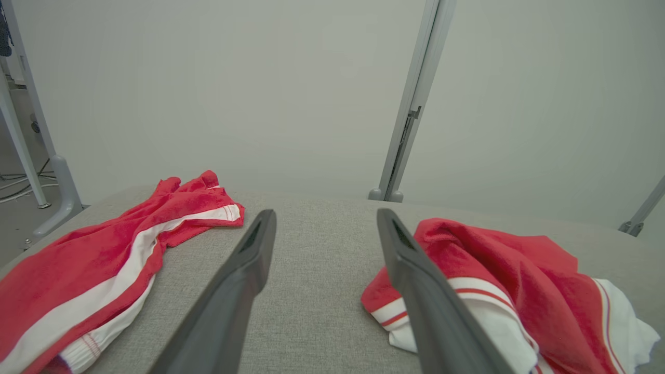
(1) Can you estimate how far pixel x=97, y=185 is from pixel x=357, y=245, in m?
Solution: Close to 0.861 meters.
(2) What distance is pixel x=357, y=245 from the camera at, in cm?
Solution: About 32.0 centimeters.
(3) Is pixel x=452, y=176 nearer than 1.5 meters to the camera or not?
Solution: yep
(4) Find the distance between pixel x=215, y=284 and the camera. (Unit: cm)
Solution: Roughly 6.9 centimeters from the viewpoint.
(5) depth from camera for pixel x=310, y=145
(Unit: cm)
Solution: Maybe 71.7 centimeters.
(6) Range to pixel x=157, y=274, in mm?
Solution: I'd estimate 241 millimeters.
